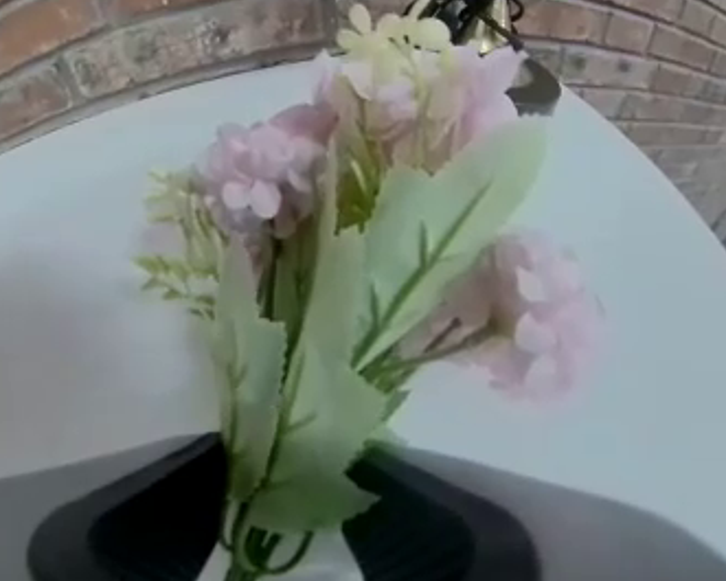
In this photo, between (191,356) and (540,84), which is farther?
(540,84)

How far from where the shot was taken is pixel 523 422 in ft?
0.432

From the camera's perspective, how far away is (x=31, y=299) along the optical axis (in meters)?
0.135

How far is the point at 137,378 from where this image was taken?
124mm

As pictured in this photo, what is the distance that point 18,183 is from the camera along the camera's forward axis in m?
0.180

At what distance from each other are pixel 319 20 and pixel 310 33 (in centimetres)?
1.4

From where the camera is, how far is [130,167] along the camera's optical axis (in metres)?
0.190

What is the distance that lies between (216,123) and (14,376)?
216 mm

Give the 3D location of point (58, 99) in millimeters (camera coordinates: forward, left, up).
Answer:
(198, 272, 181)

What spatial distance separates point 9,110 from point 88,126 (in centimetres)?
9.0

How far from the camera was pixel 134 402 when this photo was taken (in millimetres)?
119

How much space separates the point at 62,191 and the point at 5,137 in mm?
154

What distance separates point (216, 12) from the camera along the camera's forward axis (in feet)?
0.677

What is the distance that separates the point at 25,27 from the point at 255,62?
0.210 m

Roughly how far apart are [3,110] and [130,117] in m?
0.141

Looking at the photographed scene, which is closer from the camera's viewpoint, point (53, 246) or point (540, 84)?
point (53, 246)

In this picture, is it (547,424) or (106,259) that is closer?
(547,424)

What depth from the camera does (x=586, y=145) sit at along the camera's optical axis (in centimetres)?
22.1

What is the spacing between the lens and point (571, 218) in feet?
0.602

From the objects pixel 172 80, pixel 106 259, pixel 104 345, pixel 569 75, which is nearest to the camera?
pixel 104 345

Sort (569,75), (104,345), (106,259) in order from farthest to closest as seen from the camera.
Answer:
(569,75)
(106,259)
(104,345)

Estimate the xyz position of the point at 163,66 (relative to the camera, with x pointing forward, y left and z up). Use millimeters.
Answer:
(224, 169, 202)

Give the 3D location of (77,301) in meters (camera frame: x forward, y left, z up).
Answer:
(0.138, 0.152, -0.007)
